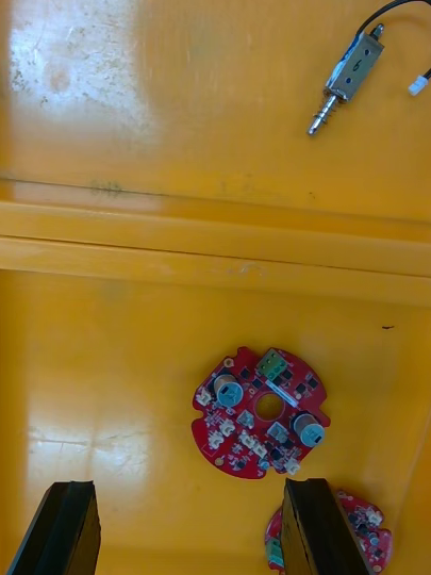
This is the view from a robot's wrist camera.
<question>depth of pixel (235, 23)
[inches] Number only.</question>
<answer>8.7</answer>
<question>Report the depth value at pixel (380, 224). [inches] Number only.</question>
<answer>9.9</answer>
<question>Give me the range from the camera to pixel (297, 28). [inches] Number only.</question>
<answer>8.8</answer>
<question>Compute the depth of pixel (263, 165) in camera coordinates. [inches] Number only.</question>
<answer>9.5</answer>
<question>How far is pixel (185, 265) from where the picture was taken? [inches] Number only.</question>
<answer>7.5</answer>
